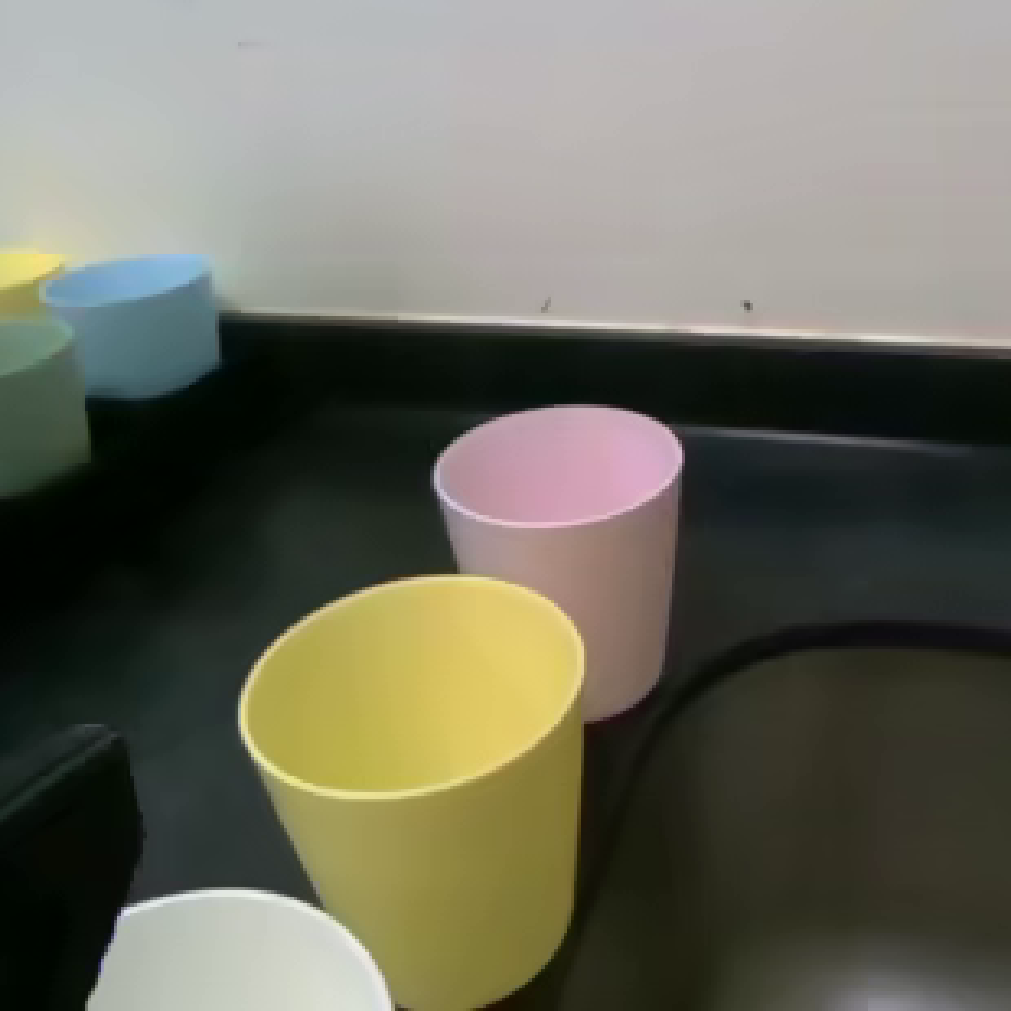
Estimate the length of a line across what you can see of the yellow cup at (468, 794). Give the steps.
Physical span ≈ 6.7 cm
Edge pixels: (272, 794), (578, 794)
Apparent span = 578 − 272 = 306 px
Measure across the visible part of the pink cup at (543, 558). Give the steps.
Physical span ≈ 6.6 cm
Edge pixels: (454, 550), (671, 570)
Apparent span = √((671 − 454)² + (570 − 550)²) = 218 px
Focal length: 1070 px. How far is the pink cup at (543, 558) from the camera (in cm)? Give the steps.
Depth = focal length × physical span ÷ apparent span = 1070 × 6.6 ÷ 218 = 32.4 cm
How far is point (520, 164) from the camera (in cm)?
50.1
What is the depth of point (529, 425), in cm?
34.6
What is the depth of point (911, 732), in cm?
37.9
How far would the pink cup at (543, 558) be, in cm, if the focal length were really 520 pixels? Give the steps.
Depth = focal length × physical span ÷ apparent span = 520 × 6.6 ÷ 218 = 15.7 cm
